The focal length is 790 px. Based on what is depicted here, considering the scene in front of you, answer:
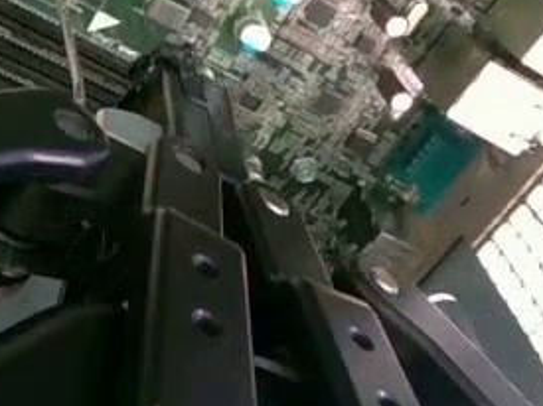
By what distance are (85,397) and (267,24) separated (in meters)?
0.152

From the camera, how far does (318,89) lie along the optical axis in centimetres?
22.6

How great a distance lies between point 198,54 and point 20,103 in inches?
4.33

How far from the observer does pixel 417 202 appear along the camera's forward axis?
0.240 meters

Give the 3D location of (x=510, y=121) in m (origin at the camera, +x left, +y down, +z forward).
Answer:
(-0.058, -0.020, 0.205)

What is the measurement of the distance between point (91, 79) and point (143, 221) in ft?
0.394

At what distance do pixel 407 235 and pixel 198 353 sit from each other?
0.524ft

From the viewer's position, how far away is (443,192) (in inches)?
9.23

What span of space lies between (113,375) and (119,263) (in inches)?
0.97

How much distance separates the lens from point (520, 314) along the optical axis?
194 millimetres

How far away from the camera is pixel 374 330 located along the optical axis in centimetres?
10.3

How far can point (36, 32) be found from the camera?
0.662ft

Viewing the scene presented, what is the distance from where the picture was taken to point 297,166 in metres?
0.236

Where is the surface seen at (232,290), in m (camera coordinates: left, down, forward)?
(0.005, 0.010, 0.094)

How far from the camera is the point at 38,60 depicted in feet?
0.675

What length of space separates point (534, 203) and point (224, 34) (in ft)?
0.291

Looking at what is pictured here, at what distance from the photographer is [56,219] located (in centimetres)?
10.8

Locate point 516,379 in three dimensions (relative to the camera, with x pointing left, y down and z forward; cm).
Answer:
(-5.3, 3.9, 18.7)
